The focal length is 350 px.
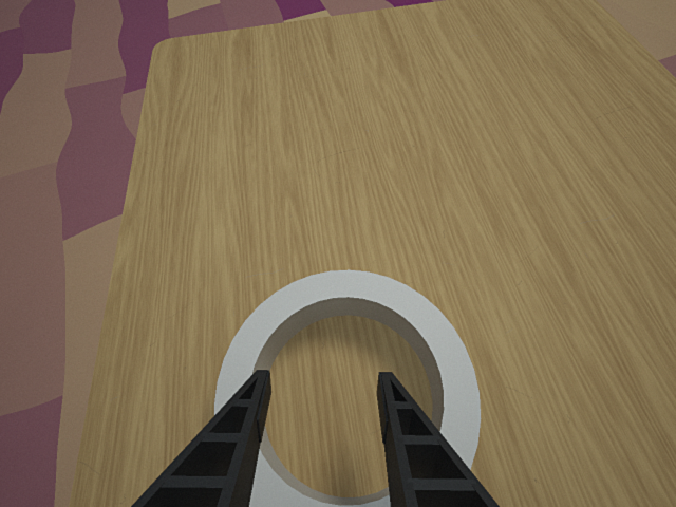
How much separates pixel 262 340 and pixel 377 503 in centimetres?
7.2

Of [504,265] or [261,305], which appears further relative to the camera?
[504,265]

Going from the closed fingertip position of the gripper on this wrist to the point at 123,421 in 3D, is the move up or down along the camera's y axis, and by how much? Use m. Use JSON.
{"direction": "down", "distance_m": 0.030}

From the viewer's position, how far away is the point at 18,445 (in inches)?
6.15

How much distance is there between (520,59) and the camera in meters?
0.272

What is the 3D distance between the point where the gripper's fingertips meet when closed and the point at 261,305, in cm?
4.8

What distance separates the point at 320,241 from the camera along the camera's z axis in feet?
0.656

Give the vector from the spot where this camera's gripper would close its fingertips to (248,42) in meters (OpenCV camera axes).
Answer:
(-0.072, -0.226, 0.176)

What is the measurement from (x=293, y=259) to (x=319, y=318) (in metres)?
0.039

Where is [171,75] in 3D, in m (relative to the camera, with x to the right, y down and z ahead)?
(-0.134, -0.144, 0.284)

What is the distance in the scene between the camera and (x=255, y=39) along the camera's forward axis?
303 mm

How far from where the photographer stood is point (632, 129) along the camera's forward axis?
0.230 m

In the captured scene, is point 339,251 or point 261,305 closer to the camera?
point 261,305

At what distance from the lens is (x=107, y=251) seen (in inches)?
8.04

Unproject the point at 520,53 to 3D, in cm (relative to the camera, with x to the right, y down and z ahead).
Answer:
(14.3, -15.7, 27.6)

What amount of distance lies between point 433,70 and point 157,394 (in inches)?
11.04

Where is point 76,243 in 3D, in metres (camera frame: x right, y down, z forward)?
(-0.154, -0.006, 0.208)

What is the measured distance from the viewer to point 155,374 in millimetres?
168

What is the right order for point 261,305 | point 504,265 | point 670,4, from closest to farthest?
point 261,305, point 504,265, point 670,4

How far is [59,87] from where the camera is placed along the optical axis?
0.934 ft

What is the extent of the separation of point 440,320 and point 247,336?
82mm

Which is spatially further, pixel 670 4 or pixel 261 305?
pixel 670 4

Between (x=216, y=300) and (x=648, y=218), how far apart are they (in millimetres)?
242

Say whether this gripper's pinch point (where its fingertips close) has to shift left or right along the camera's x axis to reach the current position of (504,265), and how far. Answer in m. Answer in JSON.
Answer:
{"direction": "right", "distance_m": 0.093}

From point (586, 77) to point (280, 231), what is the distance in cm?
25.0

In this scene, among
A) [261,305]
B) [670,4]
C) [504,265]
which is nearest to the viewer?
[261,305]

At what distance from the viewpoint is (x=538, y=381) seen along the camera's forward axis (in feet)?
0.518
